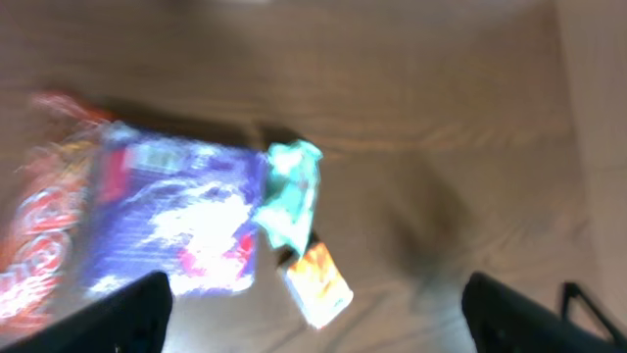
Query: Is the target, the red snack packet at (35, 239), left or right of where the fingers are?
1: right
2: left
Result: 2
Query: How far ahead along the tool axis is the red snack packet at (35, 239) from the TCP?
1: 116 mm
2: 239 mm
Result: 1
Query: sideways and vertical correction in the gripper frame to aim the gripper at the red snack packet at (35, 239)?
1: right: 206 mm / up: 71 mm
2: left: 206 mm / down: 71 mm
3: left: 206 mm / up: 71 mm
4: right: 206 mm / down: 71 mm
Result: 2
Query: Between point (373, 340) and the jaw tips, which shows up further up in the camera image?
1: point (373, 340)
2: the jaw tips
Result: 2
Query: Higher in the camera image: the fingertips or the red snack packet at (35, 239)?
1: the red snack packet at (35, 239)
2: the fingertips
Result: 1
